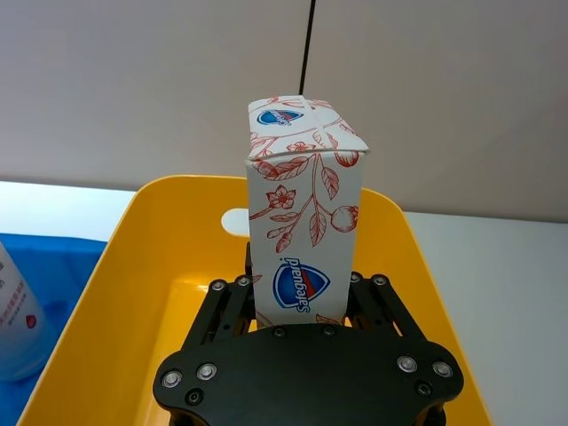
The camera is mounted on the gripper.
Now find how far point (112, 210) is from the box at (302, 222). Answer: 336mm.
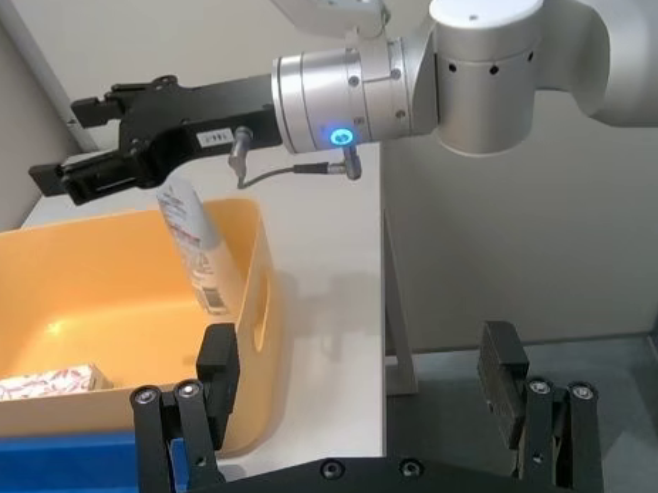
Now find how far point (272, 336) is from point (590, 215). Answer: 765mm.
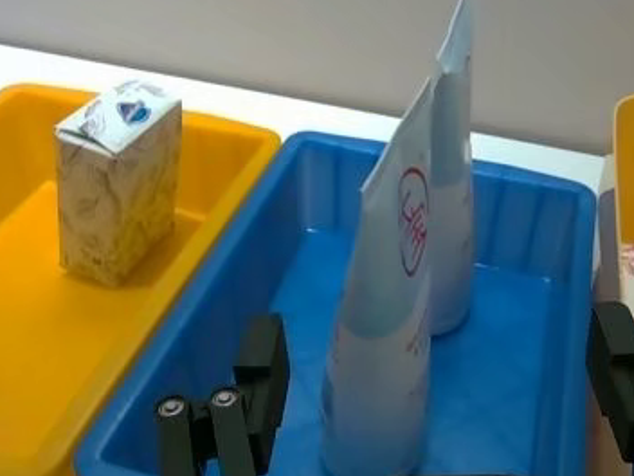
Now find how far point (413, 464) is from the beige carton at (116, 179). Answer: 196mm.
